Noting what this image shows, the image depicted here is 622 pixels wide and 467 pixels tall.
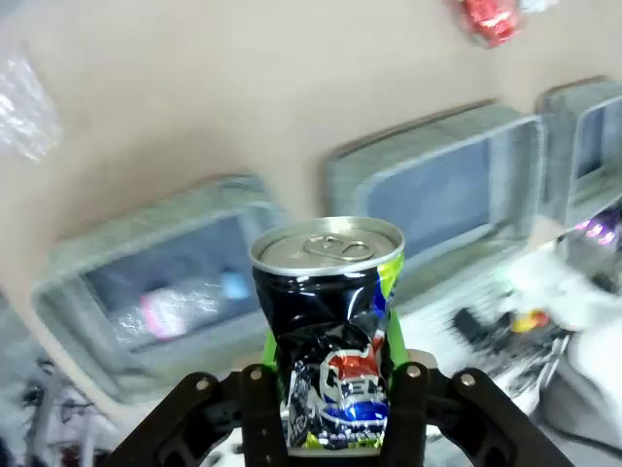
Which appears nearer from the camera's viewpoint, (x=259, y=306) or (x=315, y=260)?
(x=315, y=260)

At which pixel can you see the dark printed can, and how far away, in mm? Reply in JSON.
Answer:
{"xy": [329, 291], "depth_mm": 106}

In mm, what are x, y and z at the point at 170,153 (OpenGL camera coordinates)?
(-148, 88, -336)

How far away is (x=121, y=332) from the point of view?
361mm

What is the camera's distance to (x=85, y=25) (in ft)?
0.792

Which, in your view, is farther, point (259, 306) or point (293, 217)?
point (259, 306)

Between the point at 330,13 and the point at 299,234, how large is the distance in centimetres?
29.2

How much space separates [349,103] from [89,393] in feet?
1.876

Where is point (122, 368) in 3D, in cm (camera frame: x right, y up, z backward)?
(-27.1, -18.4, -42.6)

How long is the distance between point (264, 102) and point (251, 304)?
0.840ft

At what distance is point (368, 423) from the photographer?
10.0 centimetres

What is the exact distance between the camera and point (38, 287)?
10.62 inches

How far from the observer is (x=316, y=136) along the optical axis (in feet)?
1.236

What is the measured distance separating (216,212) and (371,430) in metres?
0.243

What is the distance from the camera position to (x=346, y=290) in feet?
0.348

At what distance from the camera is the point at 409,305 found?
1.502 feet

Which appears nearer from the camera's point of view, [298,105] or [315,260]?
[315,260]

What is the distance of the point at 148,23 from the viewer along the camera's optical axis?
0.867ft
